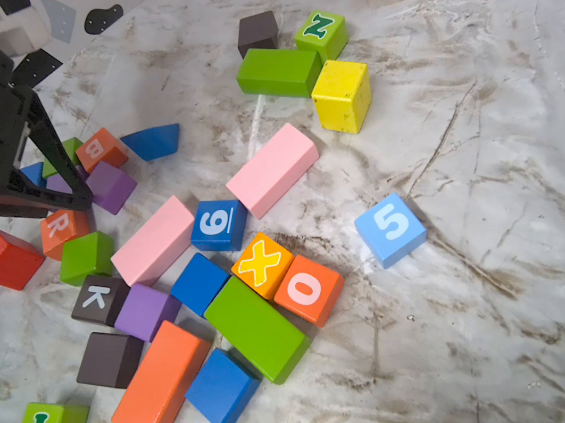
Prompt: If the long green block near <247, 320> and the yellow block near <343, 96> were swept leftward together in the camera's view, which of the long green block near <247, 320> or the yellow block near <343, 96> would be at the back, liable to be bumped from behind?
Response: the yellow block

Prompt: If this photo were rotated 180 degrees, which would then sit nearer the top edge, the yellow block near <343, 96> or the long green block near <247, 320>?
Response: the long green block

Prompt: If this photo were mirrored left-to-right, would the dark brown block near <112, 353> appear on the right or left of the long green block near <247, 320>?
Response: right

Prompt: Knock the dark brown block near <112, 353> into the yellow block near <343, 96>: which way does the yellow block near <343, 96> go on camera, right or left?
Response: right

